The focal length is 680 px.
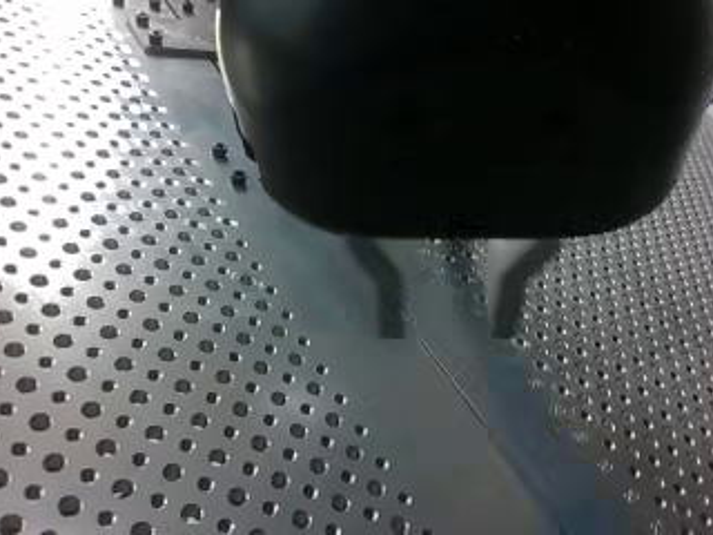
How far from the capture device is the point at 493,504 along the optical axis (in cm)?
32.0

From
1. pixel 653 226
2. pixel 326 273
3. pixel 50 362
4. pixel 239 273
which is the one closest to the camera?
pixel 50 362

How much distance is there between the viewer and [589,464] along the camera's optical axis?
1.184 feet

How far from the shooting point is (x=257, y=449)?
30.9cm

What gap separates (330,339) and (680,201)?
469mm

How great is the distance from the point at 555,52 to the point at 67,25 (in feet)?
1.755

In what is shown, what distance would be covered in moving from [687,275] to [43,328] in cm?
48.7

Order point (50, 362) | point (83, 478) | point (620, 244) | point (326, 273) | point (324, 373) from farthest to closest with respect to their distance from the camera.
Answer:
point (620, 244) > point (326, 273) > point (324, 373) > point (50, 362) > point (83, 478)

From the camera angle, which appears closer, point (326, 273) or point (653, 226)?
point (326, 273)

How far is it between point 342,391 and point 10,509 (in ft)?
0.499

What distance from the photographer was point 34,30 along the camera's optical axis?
507 mm

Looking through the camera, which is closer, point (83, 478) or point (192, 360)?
point (83, 478)

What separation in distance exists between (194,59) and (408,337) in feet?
1.010

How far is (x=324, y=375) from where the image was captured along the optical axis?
1.144 ft

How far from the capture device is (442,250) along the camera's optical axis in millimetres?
469

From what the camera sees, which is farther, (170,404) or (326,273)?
(326,273)

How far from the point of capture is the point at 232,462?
0.966 feet

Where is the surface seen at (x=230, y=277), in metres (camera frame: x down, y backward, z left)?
(0.006, -0.381, 0.070)

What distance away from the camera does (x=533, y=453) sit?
0.354 meters

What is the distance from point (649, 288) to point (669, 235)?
11.1 cm

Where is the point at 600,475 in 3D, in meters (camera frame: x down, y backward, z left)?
(0.113, -0.357, -0.132)

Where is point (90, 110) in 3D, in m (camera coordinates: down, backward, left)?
(-0.102, -0.456, 0.172)

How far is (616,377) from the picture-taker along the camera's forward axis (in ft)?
1.397
